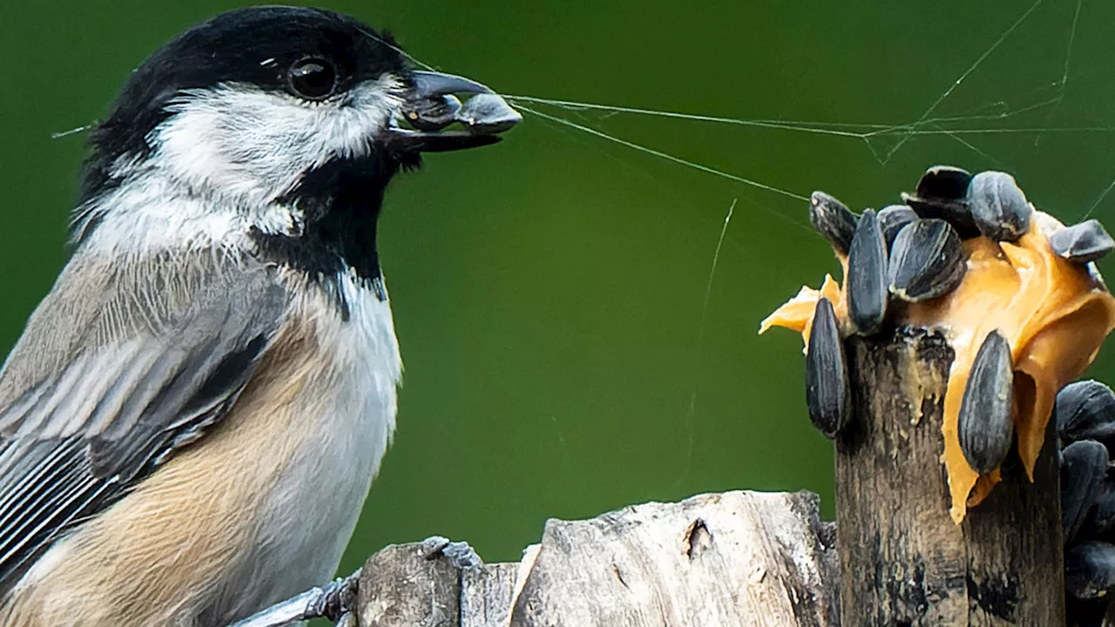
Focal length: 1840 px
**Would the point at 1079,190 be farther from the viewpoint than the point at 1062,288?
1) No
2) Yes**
2

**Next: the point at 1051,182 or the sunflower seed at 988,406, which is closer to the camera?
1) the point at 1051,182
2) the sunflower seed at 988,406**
2

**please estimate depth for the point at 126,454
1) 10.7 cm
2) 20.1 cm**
2

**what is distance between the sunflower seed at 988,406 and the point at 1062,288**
1.1 cm

